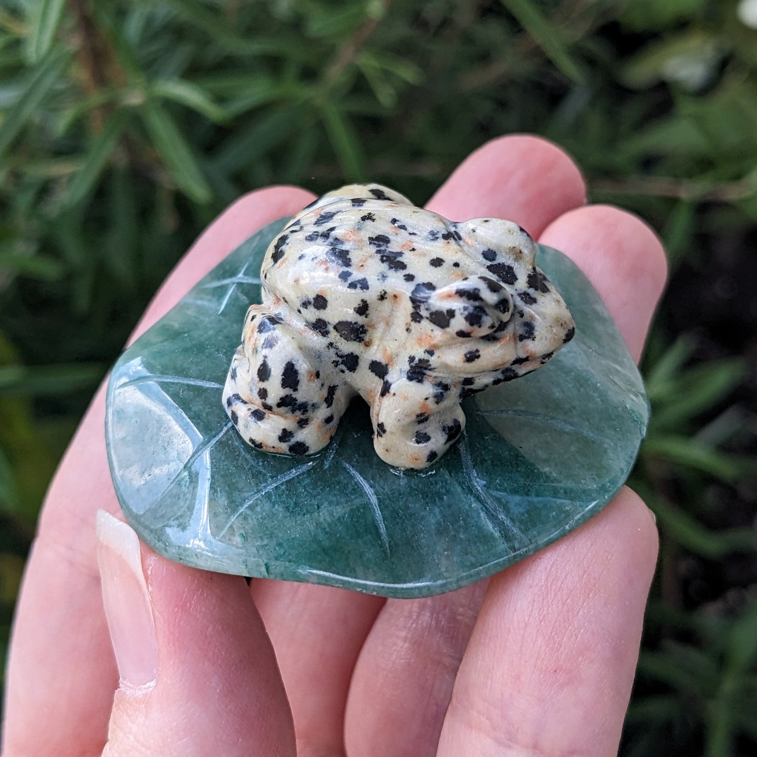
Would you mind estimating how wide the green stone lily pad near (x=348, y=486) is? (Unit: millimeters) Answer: 53 mm
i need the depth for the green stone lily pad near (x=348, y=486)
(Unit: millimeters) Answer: 115 mm
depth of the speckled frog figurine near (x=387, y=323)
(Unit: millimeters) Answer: 111 mm
